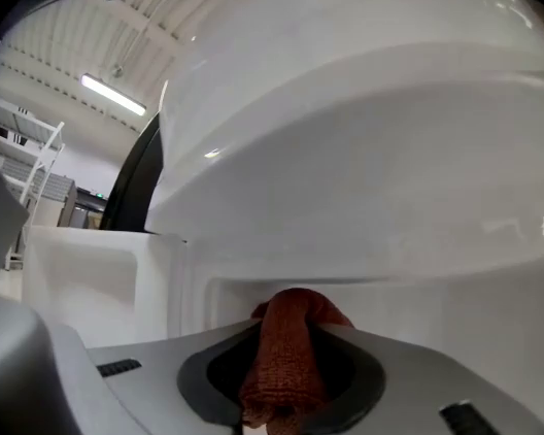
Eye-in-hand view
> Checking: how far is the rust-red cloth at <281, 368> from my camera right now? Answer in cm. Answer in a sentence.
The depth of the rust-red cloth at <281, 368> is 5.4 cm.
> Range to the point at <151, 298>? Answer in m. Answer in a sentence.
Measured from the camera, the point at <151, 298> is 0.092 m away.
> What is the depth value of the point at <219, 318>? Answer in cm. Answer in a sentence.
Along the camera's viewing axis, the point at <219, 318> is 9.6 cm out.
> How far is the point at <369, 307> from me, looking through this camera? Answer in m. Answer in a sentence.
In this image, the depth of the point at <369, 307> is roughly 0.151 m.
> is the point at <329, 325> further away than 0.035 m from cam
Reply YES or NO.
YES
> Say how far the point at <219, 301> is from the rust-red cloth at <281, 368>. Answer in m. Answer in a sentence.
The rust-red cloth at <281, 368> lies at a distance from the point at <219, 301> of about 0.062 m.
